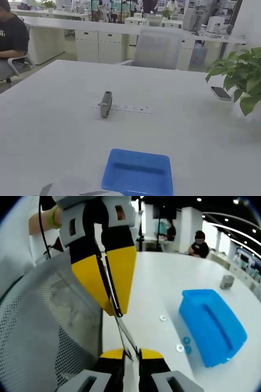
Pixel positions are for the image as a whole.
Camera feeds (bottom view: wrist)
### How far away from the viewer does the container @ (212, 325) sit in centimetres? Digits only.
16.4

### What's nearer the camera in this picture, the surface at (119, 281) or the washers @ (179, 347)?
surface at (119, 281)

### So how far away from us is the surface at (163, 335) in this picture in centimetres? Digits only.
16.5

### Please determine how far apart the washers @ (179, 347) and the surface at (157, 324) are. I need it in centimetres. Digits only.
6.7

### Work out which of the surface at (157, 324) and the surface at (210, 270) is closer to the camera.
surface at (157, 324)

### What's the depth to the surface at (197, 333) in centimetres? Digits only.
13.9

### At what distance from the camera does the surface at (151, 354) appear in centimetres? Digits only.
8.1

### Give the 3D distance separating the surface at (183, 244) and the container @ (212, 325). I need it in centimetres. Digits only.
403.9

